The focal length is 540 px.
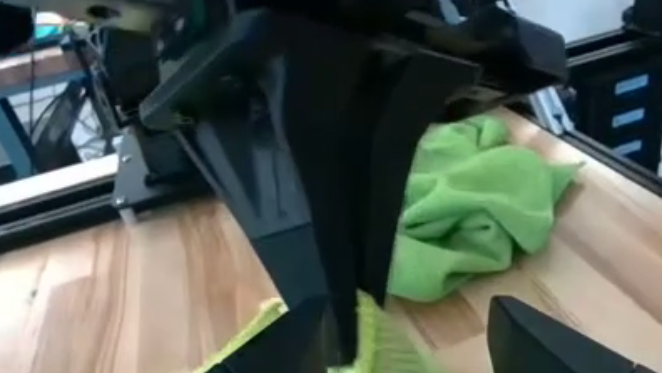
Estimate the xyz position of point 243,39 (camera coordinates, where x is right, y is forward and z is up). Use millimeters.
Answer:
(-19, 123, 32)

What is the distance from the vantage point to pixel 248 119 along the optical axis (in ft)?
0.466

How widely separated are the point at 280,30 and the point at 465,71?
0.053 m

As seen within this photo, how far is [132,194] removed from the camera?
0.535 metres

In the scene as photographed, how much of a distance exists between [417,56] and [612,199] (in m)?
0.341

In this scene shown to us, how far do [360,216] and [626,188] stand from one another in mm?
368

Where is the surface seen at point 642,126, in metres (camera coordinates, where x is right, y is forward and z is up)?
(0.396, 0.667, 0.077)

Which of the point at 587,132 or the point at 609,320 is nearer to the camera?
the point at 609,320

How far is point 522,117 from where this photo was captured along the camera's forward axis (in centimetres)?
57.1

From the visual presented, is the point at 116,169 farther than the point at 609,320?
Yes

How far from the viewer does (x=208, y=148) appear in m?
0.155

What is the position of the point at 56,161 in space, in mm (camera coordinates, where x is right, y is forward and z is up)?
(-819, 1682, 71)

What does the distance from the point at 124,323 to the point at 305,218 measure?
32.5cm

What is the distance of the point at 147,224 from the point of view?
1.734ft

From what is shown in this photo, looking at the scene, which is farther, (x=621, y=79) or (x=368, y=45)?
(x=621, y=79)

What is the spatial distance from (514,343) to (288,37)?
81 mm

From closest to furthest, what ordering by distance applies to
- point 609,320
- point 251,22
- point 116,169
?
point 251,22 → point 609,320 → point 116,169

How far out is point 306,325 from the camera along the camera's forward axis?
88mm

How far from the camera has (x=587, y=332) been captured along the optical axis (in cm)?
30.5

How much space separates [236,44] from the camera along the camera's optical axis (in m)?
0.124

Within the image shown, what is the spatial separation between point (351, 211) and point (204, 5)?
5.9cm

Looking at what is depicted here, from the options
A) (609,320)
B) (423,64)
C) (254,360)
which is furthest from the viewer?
(609,320)

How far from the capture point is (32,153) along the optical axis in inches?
59.33
